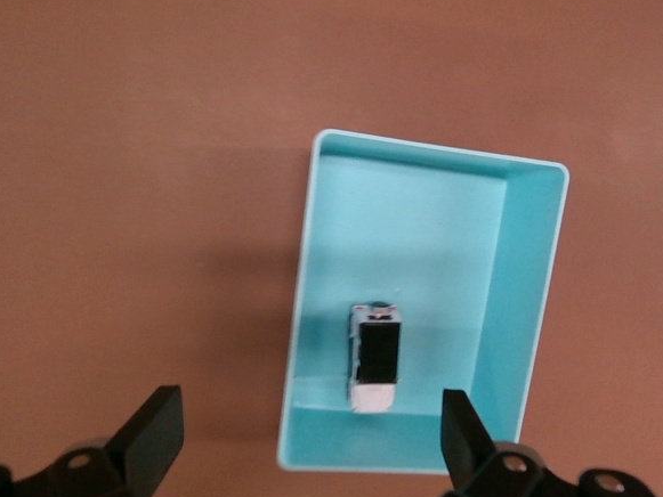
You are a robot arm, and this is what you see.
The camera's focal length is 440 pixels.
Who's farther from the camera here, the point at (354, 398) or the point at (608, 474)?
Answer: The point at (354, 398).
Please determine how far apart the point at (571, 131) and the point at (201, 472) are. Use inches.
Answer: ~23.1 inches.
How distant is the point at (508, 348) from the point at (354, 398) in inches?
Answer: ~6.9 inches.
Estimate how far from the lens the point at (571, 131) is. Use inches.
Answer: ~19.7 inches.
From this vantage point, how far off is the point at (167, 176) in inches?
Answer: ~18.4 inches.
